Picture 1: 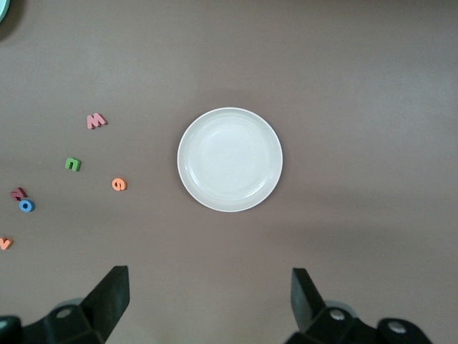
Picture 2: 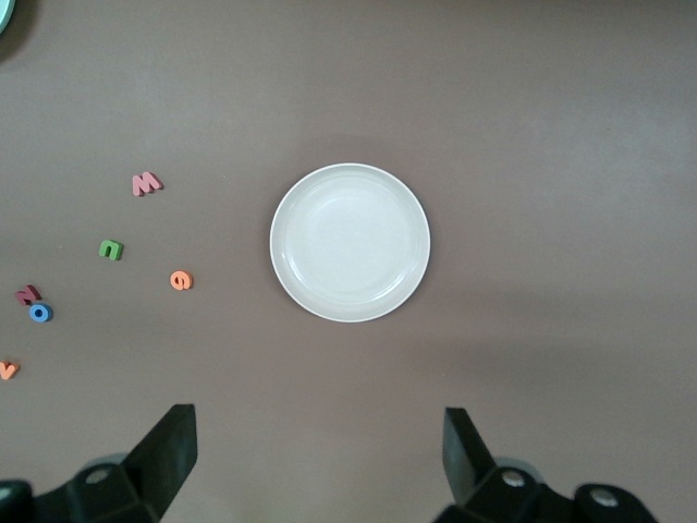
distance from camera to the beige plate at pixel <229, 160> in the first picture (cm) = 54.2
